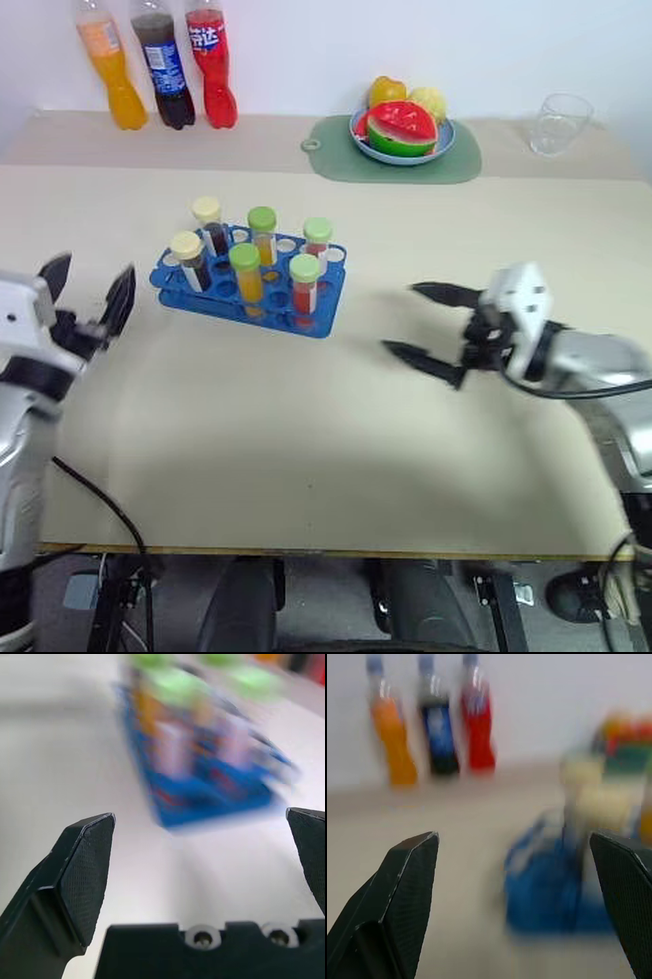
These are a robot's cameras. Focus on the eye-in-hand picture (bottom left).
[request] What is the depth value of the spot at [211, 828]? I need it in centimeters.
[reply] 24.2 cm
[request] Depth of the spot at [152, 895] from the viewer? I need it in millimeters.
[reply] 194 mm
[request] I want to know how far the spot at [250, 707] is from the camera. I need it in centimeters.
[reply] 19.5 cm
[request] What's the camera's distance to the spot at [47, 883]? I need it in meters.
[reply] 0.062 m
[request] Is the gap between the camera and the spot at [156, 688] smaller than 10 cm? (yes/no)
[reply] no
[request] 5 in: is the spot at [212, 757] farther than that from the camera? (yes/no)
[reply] yes
